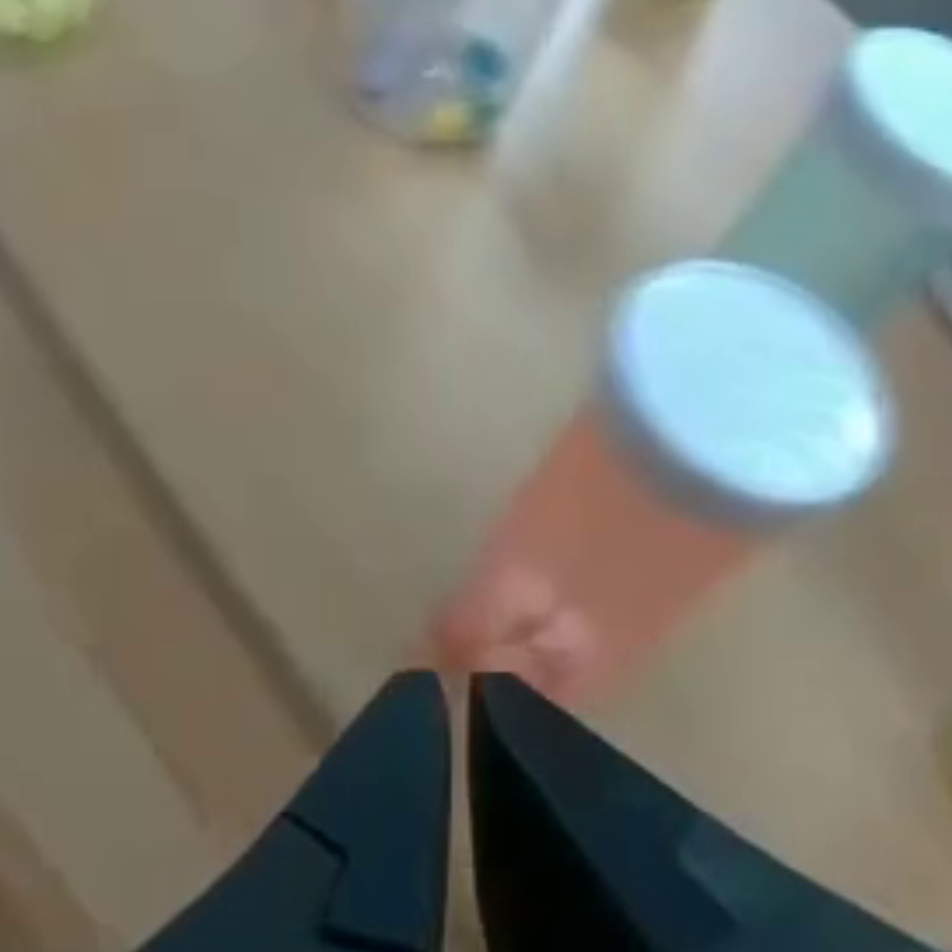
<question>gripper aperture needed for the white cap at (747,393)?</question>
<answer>I'd put it at 1.0in.</answer>
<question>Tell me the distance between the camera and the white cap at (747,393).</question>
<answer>3.9in from the camera.</answer>
